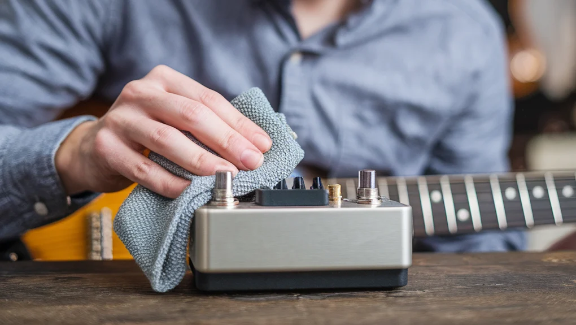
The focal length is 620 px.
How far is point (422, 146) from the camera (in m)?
0.822
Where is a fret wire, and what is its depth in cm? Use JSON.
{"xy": [449, 204], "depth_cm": 60.5}
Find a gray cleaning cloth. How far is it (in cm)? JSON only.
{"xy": [174, 216], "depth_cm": 33.2}
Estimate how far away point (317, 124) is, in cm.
75.8
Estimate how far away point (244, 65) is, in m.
0.748
